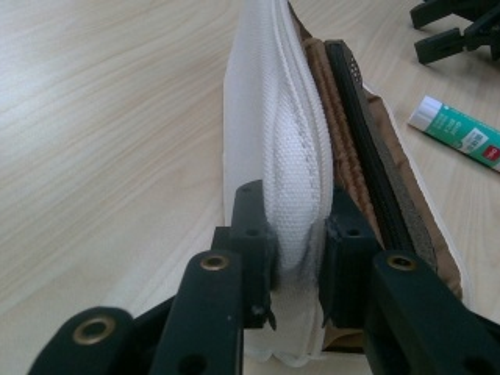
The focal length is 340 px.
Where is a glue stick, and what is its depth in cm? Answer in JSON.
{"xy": [464, 133], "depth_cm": 25.2}
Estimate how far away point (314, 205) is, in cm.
9.1
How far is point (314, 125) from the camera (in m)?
0.097
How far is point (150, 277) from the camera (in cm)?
16.7
